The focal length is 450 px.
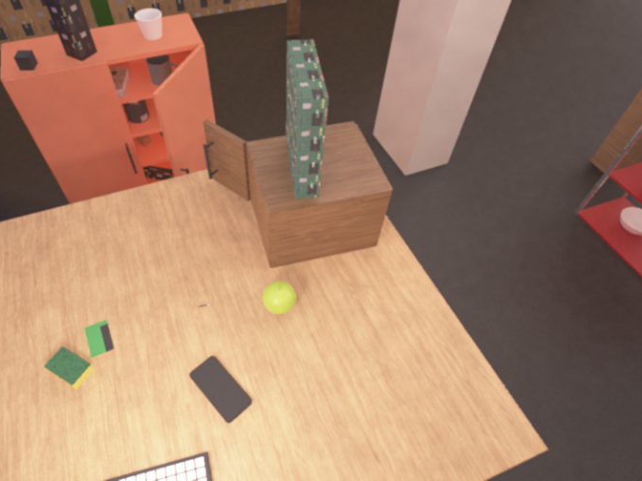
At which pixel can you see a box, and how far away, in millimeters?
[305, 116], 862 millimeters

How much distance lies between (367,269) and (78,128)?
1202 millimetres

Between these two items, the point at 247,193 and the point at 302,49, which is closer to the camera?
the point at 302,49

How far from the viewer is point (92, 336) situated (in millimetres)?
1029

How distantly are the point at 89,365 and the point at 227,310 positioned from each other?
0.332 meters

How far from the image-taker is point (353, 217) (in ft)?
3.661

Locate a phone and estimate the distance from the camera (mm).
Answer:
(221,388), 972 mm

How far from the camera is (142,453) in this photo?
886 millimetres

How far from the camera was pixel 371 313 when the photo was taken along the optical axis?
1124mm

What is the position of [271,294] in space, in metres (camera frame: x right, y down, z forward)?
(-0.118, 0.128, 1.056)

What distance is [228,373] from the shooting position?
99.4 cm

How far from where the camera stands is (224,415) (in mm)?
938

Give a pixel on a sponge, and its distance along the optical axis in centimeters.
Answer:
(69,367), 95.0 centimeters

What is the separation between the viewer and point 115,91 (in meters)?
1.553

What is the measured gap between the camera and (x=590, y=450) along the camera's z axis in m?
1.612

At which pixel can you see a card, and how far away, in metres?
[98, 338], 1.027 metres

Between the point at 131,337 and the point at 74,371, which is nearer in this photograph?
the point at 74,371

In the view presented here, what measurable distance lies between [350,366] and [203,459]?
371mm

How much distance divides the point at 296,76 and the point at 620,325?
1780 mm

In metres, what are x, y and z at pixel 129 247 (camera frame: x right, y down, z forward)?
(-0.527, 0.020, 1.193)

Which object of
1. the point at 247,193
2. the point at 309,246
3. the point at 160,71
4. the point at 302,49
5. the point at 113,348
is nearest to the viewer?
the point at 302,49
